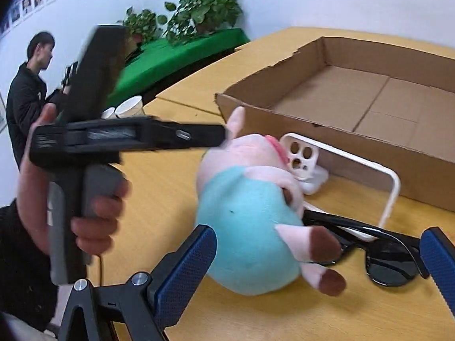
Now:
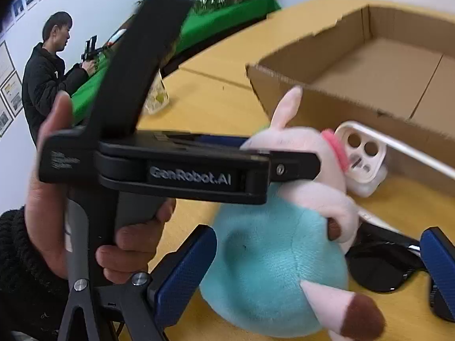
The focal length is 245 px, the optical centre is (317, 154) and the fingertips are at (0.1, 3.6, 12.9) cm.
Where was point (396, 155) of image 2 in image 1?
[331, 158]
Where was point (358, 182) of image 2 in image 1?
[301, 181]
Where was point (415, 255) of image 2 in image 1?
[351, 234]
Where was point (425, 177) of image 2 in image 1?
[361, 176]
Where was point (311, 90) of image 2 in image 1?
[262, 113]
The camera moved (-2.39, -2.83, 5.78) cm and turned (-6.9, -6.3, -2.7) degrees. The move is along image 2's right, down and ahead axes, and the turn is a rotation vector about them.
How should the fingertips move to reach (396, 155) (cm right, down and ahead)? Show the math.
Same point in image 1: (331, 158)
Lens distortion: small
Without the rotation = (331, 158) rotated by (6.9, 6.3, 2.7) degrees = (359, 130)
Shift in x = 359 - 396 = -37 px
Pixels from centre = 359 - 317 = 42 px
Depth = (focal length * move right - pixels from centre * move ahead) / shift = (245 * (-2.39) - 42 * 5.78) / (-37) = (-585.55 - 242.76) / (-37) = -828.31 / (-37) = 22.4 cm
Right of the camera ~ 7.5 cm
Down from the camera ~ 0.0 cm
Offset = (right, down, depth) - fingertips = (7.5, 0.0, 22.4) - (0.1, 3.6, 12.9) = (7.4, -3.6, 9.5) cm
Would the fingertips close on that exact spot? no
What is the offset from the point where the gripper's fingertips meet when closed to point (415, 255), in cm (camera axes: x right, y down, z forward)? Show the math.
Same point in image 1: (351, 234)
Lens distortion: too large to triangulate
Estimated depth ~ 16.8 cm
Right of the camera ~ 7.7 cm
Down from the camera ~ 7.9 cm
Offset = (right, down, depth) - fingertips = (7.7, 7.9, 16.8) - (0.1, 3.6, 12.9) = (7.6, 4.3, 3.9) cm
Would the fingertips close on that exact spot? no
